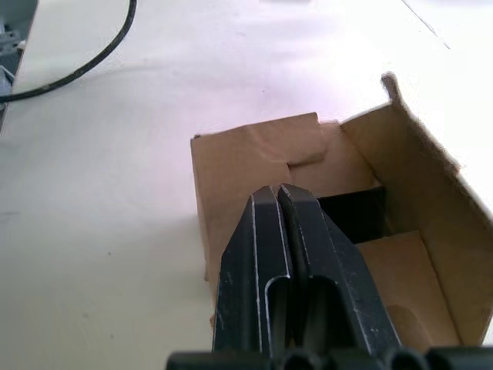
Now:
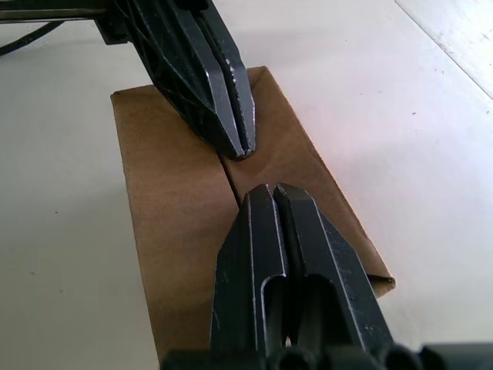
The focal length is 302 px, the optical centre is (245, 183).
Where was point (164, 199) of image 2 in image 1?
hidden
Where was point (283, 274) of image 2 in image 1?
on the gripper
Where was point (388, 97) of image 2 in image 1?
hidden
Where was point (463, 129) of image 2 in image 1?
out of view
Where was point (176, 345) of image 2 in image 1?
on the gripper
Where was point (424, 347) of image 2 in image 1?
on the gripper
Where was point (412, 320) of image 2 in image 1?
out of view
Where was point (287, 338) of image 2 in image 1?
on the gripper
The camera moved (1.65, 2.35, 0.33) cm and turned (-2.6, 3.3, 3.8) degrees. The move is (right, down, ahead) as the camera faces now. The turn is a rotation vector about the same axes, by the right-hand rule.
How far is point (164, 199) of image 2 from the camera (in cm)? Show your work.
Same point in image 1: hidden, so can't triangulate
Estimated depth ≈ 9.9 cm
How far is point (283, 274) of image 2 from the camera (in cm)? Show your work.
Same point in image 1: it moves with the camera, so can't triangulate
Estimated depth ≈ 6.0 cm
